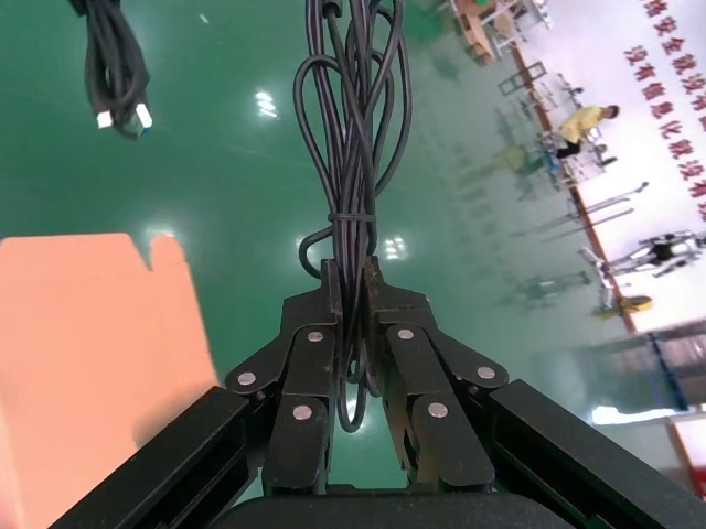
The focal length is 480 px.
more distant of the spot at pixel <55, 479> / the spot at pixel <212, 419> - the spot at pixel <55, 479>
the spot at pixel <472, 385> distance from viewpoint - 10 cm
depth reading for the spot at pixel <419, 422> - 9 cm
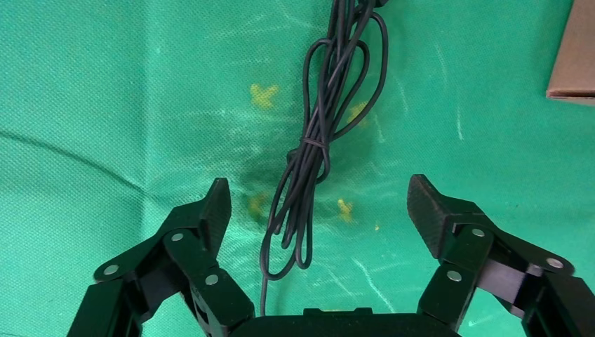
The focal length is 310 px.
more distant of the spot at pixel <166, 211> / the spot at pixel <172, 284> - the spot at pixel <166, 211>
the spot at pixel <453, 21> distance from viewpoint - 17 cm
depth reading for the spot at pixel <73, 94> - 14 cm
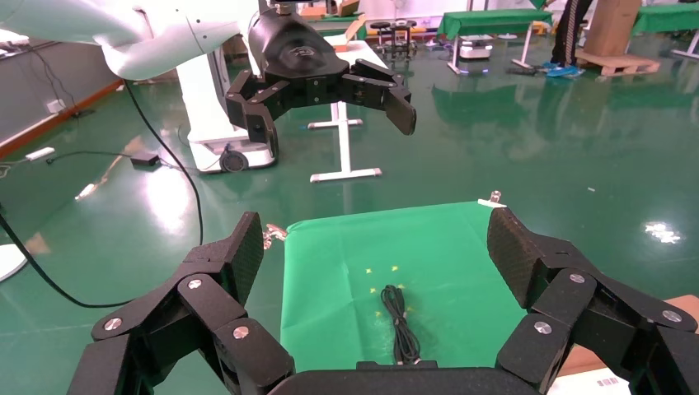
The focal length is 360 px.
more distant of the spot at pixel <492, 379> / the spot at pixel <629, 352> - the spot at pixel <629, 352>
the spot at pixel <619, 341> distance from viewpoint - 9 cm
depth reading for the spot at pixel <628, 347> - 9 cm
